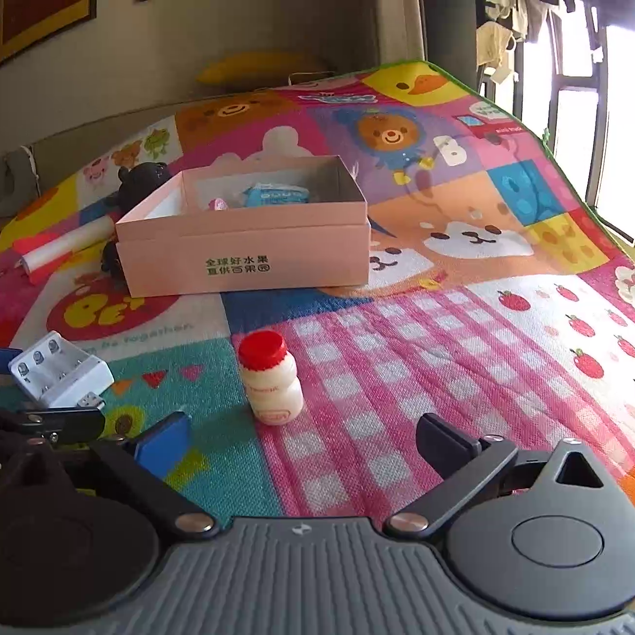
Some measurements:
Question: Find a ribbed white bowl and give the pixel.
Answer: Not in frame.

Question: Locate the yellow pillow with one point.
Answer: (257,66)

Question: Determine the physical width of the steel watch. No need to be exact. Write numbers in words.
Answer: Not visible.

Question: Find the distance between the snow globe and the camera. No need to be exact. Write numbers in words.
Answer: Not in view.

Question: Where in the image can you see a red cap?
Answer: (263,349)

